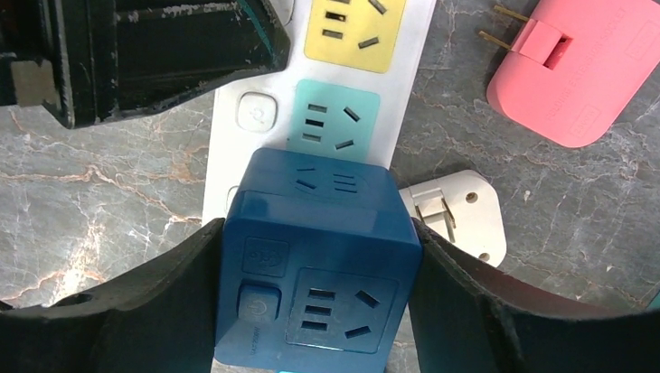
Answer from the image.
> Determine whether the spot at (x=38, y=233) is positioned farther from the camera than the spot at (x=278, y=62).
yep
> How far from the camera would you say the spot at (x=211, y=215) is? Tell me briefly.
17.6 centimeters from the camera.
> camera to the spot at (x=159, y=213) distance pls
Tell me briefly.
It's roughly 20.8 centimeters from the lens.
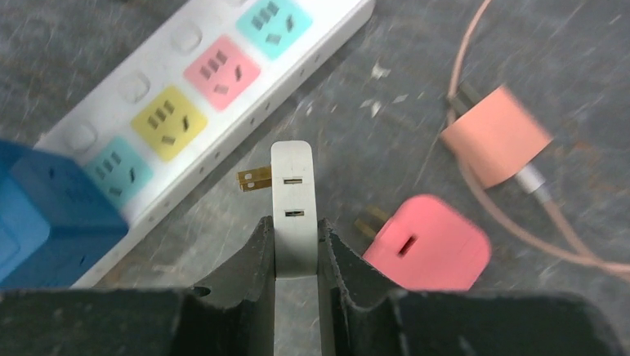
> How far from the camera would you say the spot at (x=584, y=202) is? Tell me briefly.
22.0 centimeters from the camera.
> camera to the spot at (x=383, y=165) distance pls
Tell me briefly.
It's roughly 22.5 centimeters from the lens.
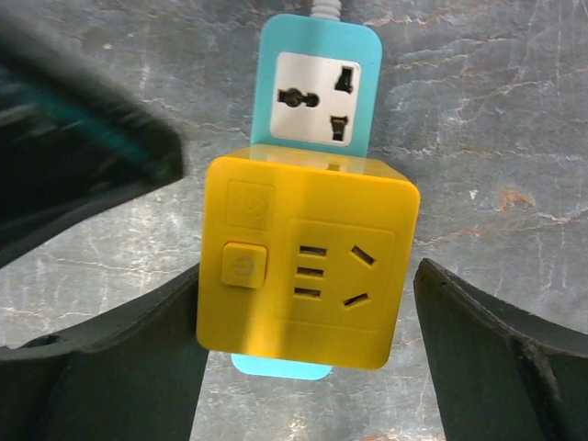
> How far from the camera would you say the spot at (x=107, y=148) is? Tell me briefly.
8.1 centimeters from the camera.
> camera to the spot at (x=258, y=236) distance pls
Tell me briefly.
It's roughly 10.8 centimeters from the lens.
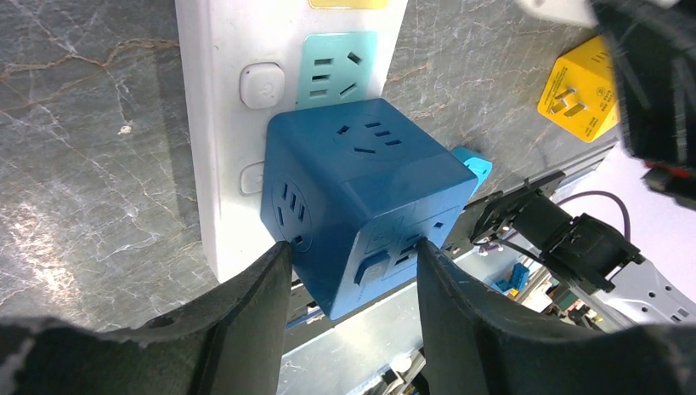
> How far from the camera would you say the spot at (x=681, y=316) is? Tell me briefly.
37.9 centimeters from the camera.
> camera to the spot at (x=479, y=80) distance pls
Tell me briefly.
It's roughly 25.9 centimeters from the lens.
